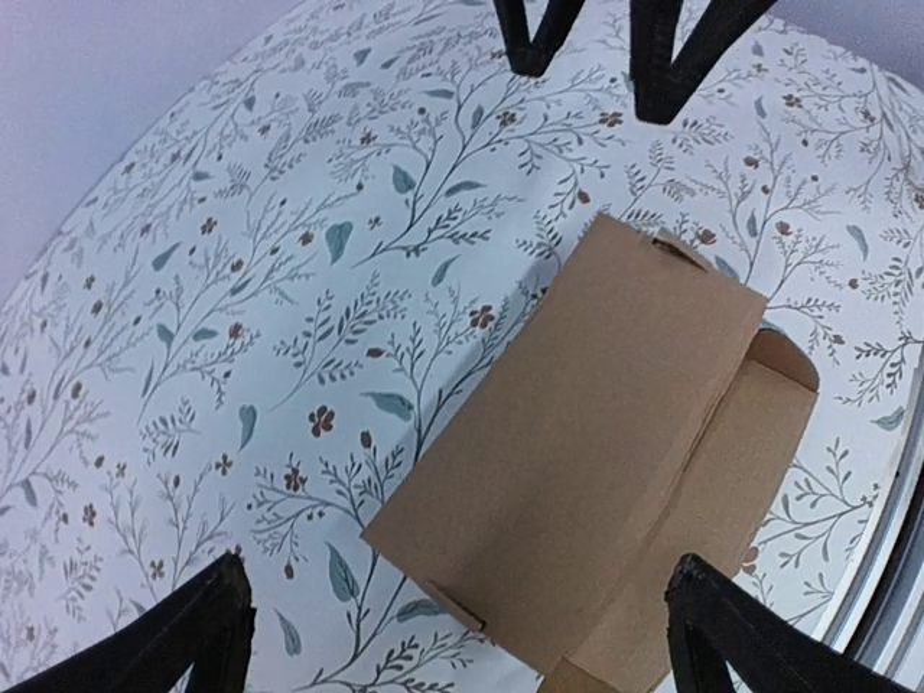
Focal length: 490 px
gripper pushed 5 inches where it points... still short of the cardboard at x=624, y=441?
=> Nope.
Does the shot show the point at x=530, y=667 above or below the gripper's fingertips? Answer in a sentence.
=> The point at x=530, y=667 appears below the gripper's fingertips in the shot.
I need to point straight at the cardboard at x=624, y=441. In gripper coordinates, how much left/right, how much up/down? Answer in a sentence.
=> Move the gripper 2.4 inches right and 0.9 inches down.
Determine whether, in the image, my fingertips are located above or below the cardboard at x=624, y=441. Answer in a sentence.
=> The fingertips appear below the cardboard at x=624, y=441 in the image.
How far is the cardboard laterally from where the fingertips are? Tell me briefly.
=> Looks like 2.4 inches right.
